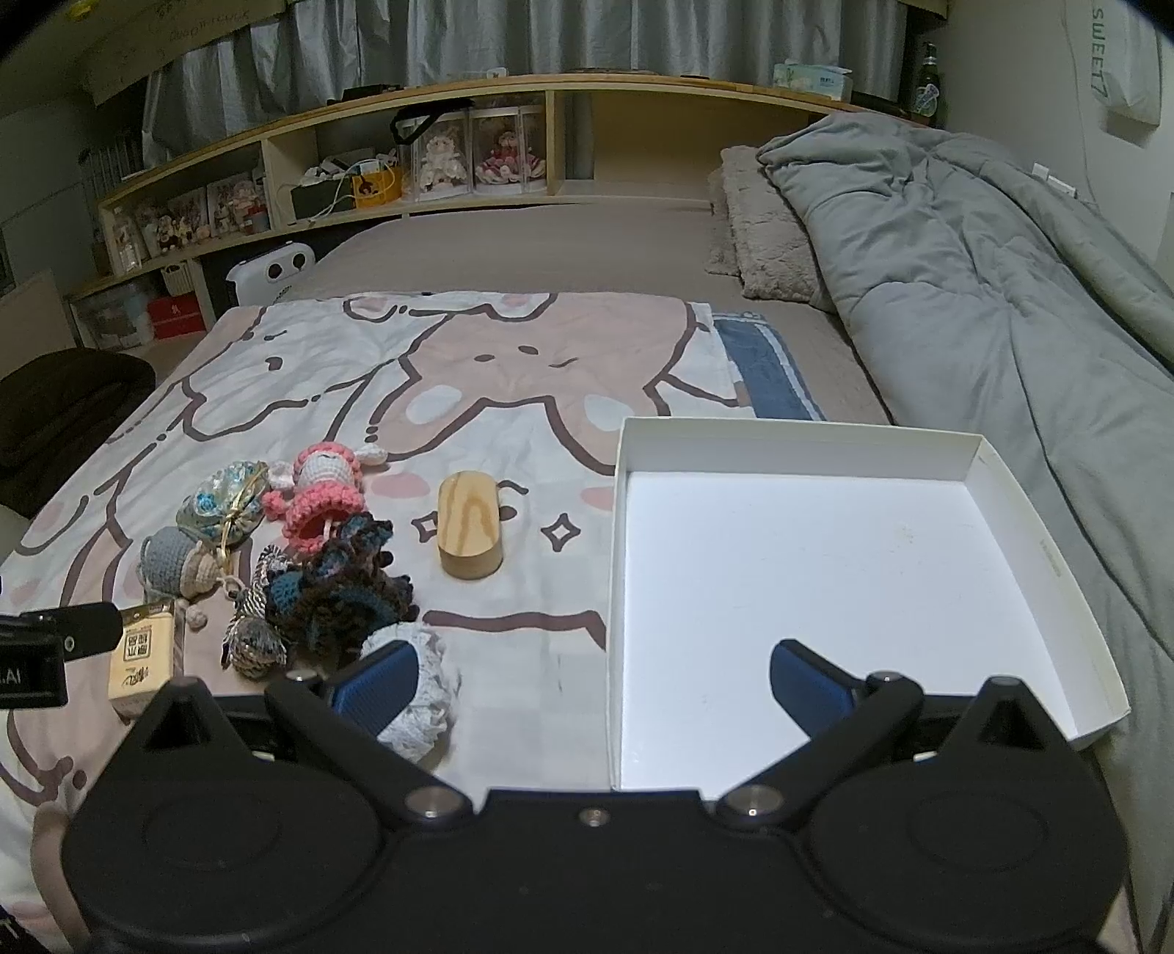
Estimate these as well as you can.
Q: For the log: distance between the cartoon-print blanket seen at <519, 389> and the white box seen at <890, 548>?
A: about 36.7 centimetres
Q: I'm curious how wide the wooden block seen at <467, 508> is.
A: about 4.4 centimetres
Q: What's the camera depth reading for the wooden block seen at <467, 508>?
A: about 38.5 centimetres
